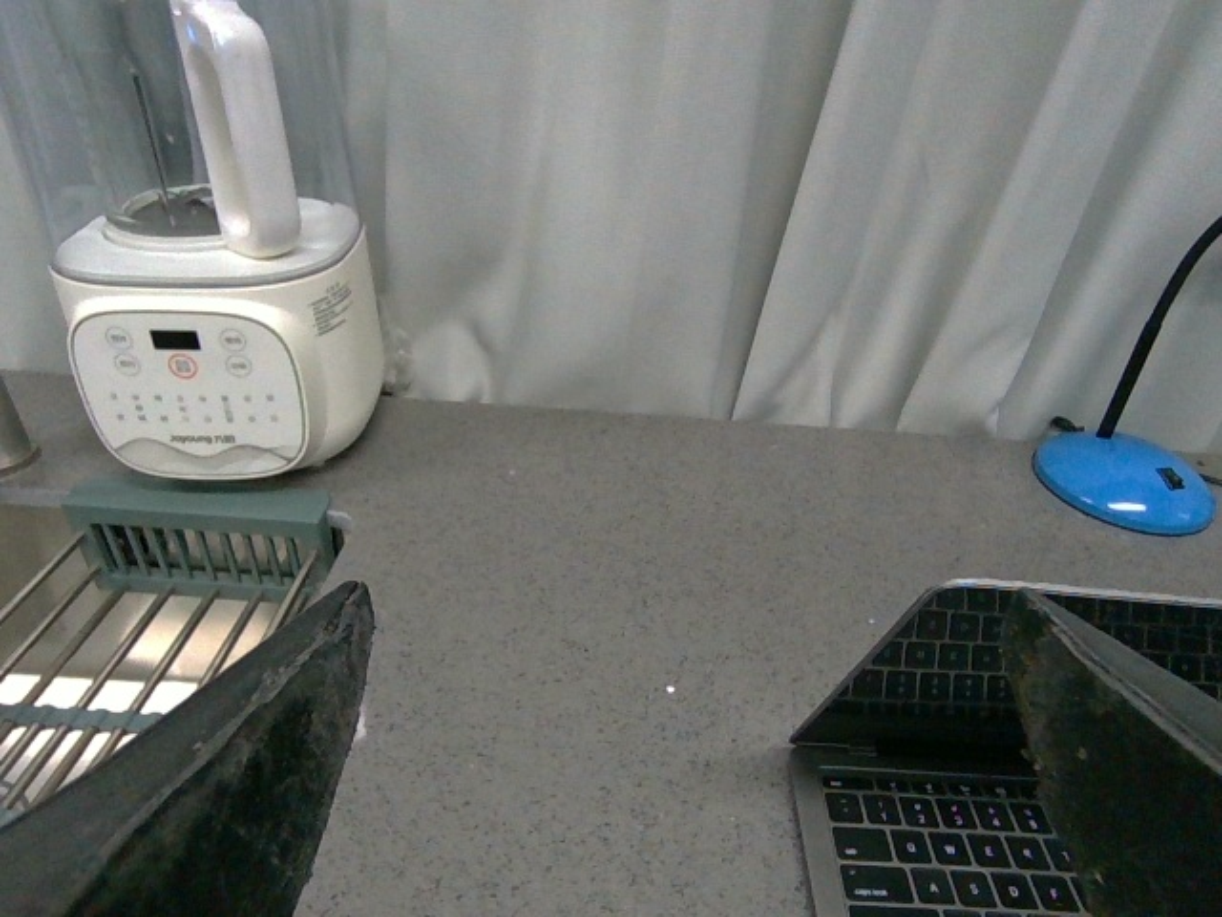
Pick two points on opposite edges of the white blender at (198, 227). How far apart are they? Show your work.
Real size: about 20.8 cm
Opposite edges: (56, 252), (350, 201)
Size in the image = sqrt((350 - 56)^2 + (252 - 201)^2) = 298 px
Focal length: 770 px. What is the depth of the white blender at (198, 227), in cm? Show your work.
Distance = focal length * real size / size in the image = 770 * 20.8 / 298 = 53.7 cm
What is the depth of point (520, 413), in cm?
70.1
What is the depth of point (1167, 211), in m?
0.595
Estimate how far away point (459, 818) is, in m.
0.372
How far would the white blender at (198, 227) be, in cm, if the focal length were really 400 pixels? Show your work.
Distance = focal length * real size / size in the image = 400 * 20.8 / 298 = 27.9 cm
